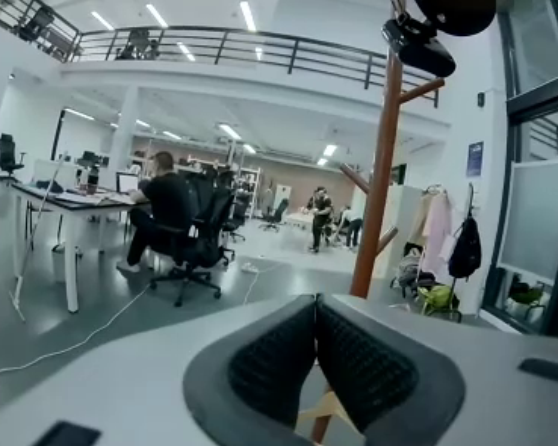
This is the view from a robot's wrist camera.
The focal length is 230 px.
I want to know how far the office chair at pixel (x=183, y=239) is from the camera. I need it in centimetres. around 206.4 centimetres
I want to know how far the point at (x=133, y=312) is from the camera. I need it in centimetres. around 168.1 centimetres
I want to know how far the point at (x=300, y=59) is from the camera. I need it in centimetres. around 328.7 centimetres
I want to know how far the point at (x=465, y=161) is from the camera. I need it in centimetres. around 249.0 centimetres
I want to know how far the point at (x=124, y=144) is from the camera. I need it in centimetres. around 351.5 centimetres
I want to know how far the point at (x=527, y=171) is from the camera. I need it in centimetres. around 171.2 centimetres
